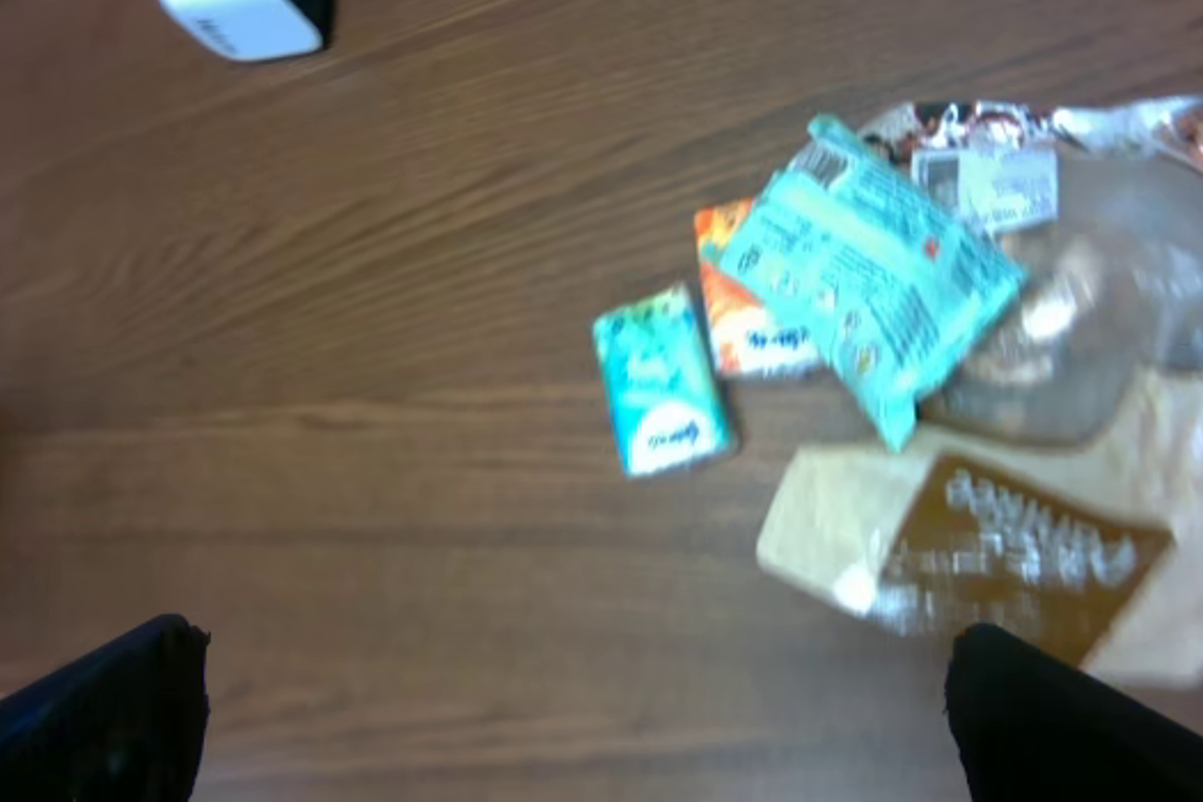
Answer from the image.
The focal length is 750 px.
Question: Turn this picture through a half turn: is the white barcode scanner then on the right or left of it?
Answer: right

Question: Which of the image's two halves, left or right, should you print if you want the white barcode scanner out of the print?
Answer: right

